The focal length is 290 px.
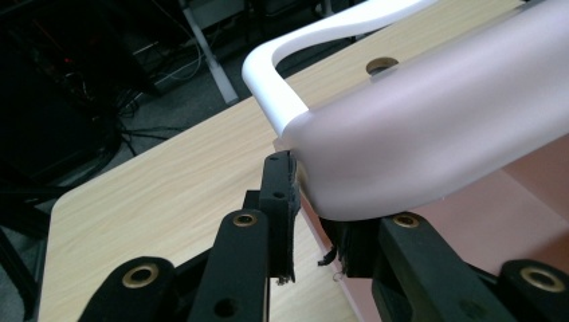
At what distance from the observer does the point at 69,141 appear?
4.409 ft

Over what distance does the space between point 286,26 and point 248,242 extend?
1.91 meters

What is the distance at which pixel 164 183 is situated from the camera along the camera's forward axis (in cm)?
41.4

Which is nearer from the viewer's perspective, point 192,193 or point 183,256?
point 183,256

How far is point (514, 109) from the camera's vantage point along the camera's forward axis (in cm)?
7.0

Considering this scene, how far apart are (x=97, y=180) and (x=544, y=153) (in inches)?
21.96

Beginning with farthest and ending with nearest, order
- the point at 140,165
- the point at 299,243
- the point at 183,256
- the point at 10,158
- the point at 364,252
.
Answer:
the point at 10,158 → the point at 140,165 → the point at 183,256 → the point at 299,243 → the point at 364,252

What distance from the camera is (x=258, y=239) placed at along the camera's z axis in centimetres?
6.6

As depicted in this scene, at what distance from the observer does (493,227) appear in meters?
0.27

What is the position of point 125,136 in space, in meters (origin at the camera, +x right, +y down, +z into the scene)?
(-0.862, -0.135, 1.573)

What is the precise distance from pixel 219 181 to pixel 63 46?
67.05 inches

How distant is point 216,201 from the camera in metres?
0.37

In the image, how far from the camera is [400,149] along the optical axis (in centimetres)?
7.2

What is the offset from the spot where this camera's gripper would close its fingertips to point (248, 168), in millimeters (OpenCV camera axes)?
(-57, 2, 277)

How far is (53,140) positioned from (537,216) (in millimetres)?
1645

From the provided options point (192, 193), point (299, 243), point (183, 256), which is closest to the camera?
point (299, 243)

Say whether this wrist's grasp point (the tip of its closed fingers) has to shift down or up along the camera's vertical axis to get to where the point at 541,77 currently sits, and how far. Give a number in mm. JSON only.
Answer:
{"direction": "up", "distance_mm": 27}

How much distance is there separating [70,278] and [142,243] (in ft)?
0.32

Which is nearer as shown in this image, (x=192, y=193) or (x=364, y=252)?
(x=364, y=252)

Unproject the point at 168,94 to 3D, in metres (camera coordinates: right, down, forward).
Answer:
(-0.685, -0.393, 1.715)

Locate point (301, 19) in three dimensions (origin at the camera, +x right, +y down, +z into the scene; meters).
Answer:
(0.104, -0.873, 1.789)

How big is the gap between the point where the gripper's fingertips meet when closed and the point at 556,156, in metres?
0.25

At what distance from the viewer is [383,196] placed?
0.246 feet

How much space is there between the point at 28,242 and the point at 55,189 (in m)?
0.28

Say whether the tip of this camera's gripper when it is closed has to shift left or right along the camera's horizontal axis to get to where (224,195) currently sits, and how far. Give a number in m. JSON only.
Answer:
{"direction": "left", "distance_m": 0.086}

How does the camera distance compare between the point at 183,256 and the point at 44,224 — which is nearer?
the point at 183,256

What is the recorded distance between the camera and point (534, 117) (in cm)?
7.1
